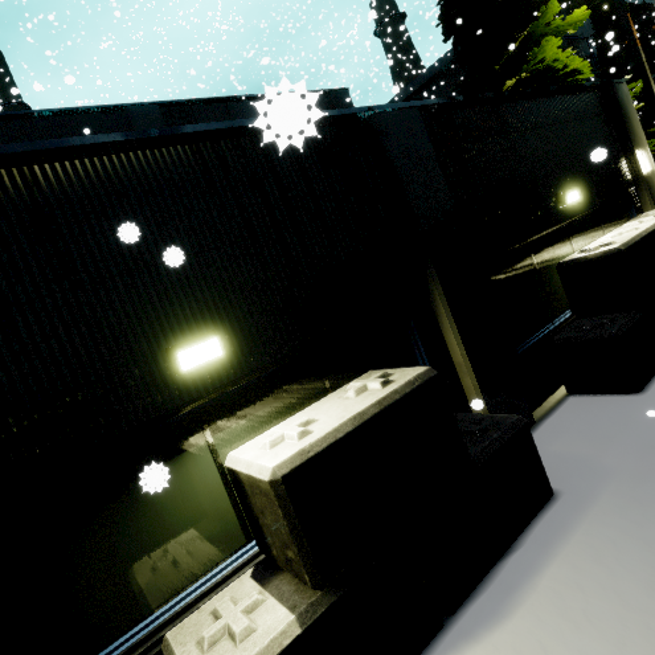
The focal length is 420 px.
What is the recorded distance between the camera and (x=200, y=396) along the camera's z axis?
3969 millimetres

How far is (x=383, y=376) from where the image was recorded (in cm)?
430

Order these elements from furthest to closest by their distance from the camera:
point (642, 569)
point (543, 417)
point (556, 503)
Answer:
1. point (543, 417)
2. point (556, 503)
3. point (642, 569)

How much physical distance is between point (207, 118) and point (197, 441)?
12405 mm

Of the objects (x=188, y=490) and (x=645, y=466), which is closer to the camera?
(x=188, y=490)

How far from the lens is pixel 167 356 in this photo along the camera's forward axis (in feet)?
12.6

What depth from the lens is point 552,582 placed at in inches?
150

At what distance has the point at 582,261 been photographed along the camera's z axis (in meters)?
7.21

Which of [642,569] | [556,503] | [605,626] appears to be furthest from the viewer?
[556,503]

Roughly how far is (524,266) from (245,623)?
6.92 metres

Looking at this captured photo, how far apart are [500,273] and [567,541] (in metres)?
4.27

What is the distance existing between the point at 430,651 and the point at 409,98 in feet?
130

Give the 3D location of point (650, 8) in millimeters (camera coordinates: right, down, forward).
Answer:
(27915, -27866, 38952)

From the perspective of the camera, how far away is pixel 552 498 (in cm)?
486

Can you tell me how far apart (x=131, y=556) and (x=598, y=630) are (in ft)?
12.0

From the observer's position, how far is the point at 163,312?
12.7 ft

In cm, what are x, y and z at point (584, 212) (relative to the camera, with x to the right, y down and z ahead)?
(512, -233, 899)

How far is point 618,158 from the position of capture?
10.4m

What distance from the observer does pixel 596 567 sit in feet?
12.5

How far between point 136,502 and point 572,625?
11.7 ft

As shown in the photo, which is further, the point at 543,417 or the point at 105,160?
the point at 543,417

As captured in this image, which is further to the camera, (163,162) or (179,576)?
(163,162)

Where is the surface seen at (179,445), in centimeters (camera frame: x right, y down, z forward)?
(-141, 111, 392)
